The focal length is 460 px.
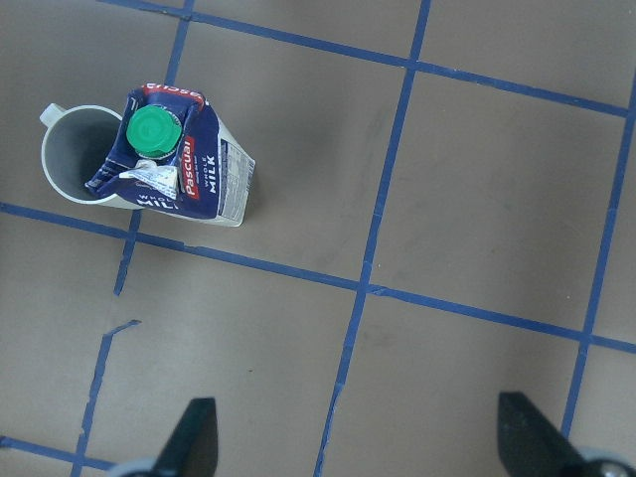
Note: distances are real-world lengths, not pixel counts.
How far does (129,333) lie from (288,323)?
16.5 cm

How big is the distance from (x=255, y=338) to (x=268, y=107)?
24.1cm

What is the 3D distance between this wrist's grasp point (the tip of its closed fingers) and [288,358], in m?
0.329

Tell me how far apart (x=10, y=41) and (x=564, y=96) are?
1.924 ft

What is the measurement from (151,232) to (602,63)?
505 mm

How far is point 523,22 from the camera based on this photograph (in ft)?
1.589

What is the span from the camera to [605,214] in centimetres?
48.2

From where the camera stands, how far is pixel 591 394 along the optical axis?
0.479 meters

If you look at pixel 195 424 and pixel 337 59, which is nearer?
pixel 195 424

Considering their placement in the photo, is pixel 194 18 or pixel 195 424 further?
pixel 194 18

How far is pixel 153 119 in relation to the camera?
0.288m

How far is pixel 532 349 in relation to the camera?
480mm

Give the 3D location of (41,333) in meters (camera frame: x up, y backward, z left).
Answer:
(-0.099, -0.480, 0.290)

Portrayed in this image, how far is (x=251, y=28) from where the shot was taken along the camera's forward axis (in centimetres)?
48.4

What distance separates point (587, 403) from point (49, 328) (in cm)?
56.6

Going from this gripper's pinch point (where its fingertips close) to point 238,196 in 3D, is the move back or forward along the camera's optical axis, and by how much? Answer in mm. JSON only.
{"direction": "forward", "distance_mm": 274}

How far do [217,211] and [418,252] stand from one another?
0.726 ft

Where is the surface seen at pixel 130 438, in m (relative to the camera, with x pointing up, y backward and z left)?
(-0.208, -0.478, 0.196)

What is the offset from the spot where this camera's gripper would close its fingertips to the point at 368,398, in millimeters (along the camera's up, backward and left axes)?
(-108, -319, -38)

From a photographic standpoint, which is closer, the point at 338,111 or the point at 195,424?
the point at 195,424

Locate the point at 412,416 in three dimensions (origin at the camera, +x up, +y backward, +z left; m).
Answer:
(-0.185, -0.478, -0.096)

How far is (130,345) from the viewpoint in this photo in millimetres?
480

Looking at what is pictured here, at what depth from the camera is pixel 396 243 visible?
481 millimetres

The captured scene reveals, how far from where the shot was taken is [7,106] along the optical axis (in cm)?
48.3

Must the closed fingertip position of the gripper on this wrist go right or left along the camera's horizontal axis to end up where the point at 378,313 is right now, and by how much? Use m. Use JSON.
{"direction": "right", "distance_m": 0.048}
